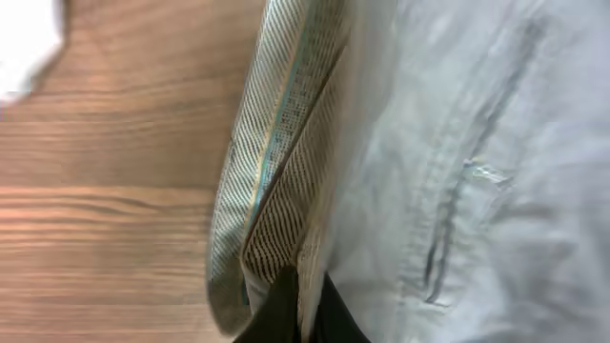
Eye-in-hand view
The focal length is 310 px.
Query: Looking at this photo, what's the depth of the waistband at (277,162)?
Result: 162 millimeters.
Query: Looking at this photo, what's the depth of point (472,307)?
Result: 199 millimeters.
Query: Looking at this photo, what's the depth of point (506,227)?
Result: 187 millimeters.
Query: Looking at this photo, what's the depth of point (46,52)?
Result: 141 millimeters.
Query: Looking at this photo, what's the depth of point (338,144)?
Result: 163 millimeters.
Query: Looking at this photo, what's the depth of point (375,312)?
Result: 190 millimeters.
